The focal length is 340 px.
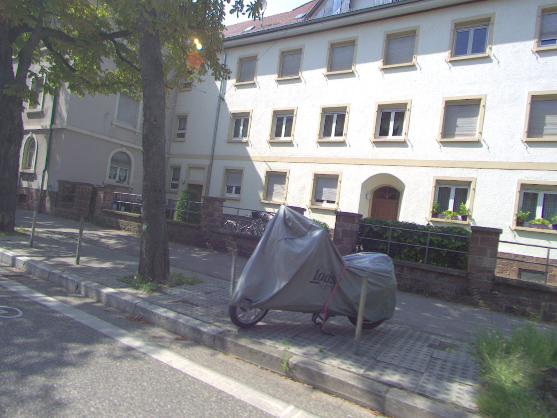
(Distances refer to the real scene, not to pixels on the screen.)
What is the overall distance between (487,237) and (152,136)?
6.81m

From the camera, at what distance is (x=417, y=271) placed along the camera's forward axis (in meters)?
7.61

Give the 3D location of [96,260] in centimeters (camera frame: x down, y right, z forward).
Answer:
(105, -388, 742)

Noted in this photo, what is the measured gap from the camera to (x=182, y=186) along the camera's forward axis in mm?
20545

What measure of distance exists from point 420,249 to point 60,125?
1656cm

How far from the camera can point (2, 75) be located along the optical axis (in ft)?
29.8

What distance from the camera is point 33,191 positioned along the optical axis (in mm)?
17389

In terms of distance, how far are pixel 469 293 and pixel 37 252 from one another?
9215 mm

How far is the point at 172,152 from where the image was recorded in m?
21.3

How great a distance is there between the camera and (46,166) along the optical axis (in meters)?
16.9

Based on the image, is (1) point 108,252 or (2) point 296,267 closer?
(2) point 296,267

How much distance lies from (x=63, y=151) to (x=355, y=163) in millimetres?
13437

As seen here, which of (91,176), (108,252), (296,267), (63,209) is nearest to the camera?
(296,267)

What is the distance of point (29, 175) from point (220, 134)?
32.5ft

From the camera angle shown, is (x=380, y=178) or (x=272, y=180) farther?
(x=272, y=180)

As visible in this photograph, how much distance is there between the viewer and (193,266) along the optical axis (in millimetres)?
7700

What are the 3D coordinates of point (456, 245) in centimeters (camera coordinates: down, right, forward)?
(79, 406, 770)

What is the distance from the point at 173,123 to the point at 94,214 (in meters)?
7.81

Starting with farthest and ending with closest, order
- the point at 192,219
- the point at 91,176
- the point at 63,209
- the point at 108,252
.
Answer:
the point at 91,176
the point at 63,209
the point at 192,219
the point at 108,252

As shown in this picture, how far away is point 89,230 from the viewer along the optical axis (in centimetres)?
1255

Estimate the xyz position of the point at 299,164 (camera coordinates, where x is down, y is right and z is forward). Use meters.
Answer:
(-2.02, 1.02, 16.44)

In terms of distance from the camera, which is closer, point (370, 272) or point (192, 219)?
point (370, 272)

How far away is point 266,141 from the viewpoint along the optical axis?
692 inches
